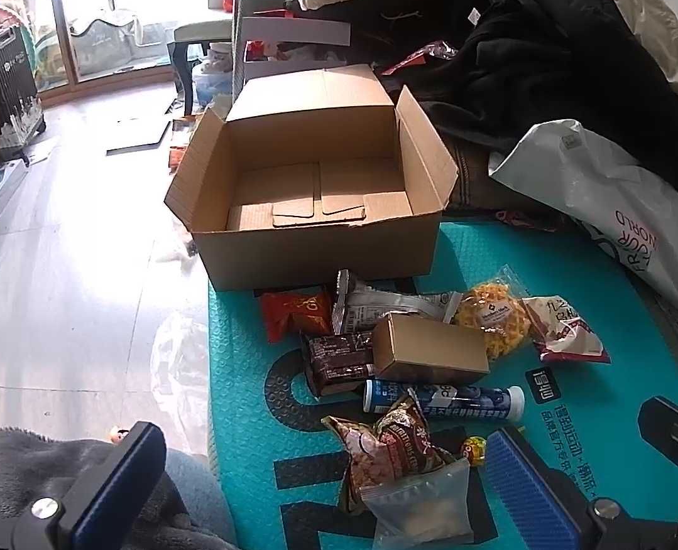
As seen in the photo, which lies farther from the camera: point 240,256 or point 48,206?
point 48,206
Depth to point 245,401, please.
approximately 315 mm
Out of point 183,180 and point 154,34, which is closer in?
point 183,180
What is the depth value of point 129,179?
approximately 1161 mm
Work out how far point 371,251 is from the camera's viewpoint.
approximately 360 mm
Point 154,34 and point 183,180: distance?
approximately 2614 mm
